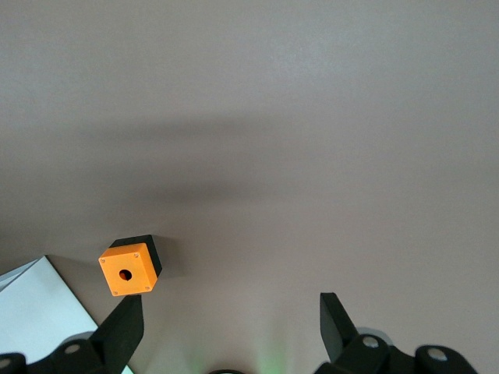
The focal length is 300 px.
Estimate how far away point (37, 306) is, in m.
0.504
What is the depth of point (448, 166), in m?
0.499
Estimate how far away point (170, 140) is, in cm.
49.5
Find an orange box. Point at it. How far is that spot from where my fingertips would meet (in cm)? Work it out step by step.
Where the fingertips would meet: pixel (231, 298), depth ≈ 16.4 cm
Orange box: pixel (130, 265), depth ≈ 50.0 cm
Ahead = object depth − fingertip depth = 50.0 − 16.4 = 33.6 cm
Right of the fingertips ≈ -19.0 cm
Down from the fingertips ≈ 6.9 cm
Straight-line distance = √(ahead² + right² + down²) = √(33.6² + (-19.0)² + 6.9²) = 39.2 cm
